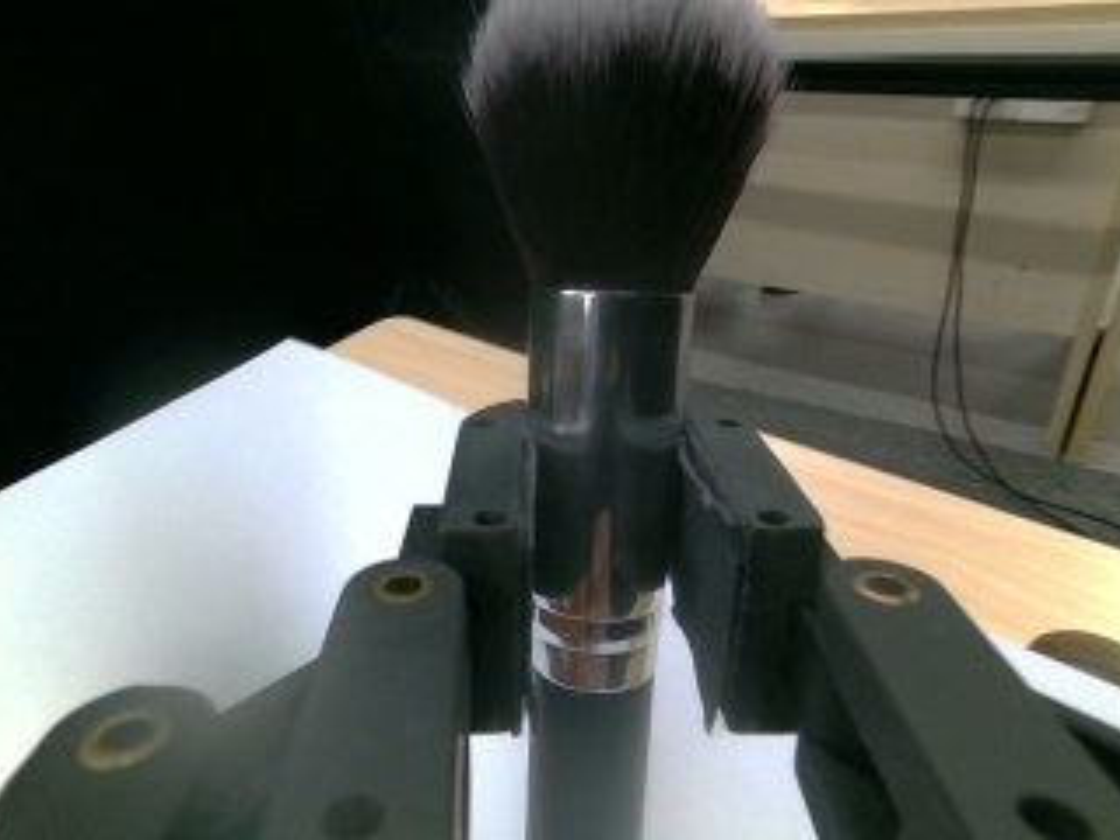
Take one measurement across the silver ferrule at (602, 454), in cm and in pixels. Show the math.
Actual size ≈ 4.4 cm
Edges: (589, 691), (612, 292)
Apparent size = √((612 − 589)² + (691 − 292)²) = 400 px
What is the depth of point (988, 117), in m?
1.151
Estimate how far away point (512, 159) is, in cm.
7.2
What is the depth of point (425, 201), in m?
1.482
